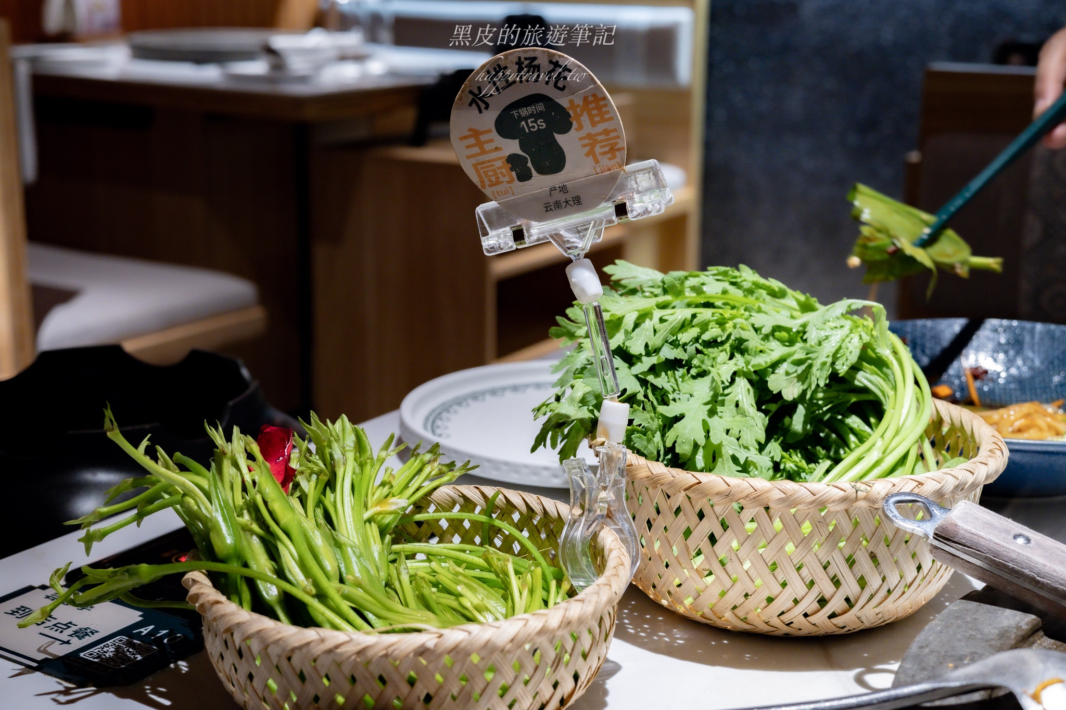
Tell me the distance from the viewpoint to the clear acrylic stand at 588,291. It's 0.692m away.
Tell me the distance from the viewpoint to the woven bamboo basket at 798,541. It's 0.686m away.
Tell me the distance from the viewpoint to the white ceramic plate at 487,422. It's 0.967m away.
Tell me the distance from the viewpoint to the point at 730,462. It's 0.711m away.
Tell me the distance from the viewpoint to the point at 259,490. It's 0.667m away.
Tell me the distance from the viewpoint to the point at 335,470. It's 0.705m away.
